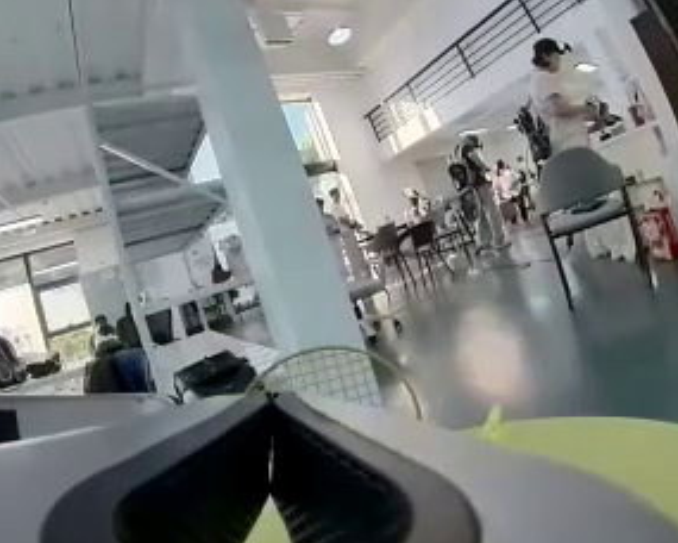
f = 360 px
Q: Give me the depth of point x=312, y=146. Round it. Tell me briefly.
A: The distance between the lens and point x=312, y=146 is 6.5 metres.
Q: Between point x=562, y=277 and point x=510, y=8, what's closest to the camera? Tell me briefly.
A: Between point x=562, y=277 and point x=510, y=8, the one closer to the camera is point x=562, y=277.
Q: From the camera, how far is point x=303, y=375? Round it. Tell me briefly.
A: Seen from the camera, point x=303, y=375 lies at a depth of 1.2 metres.
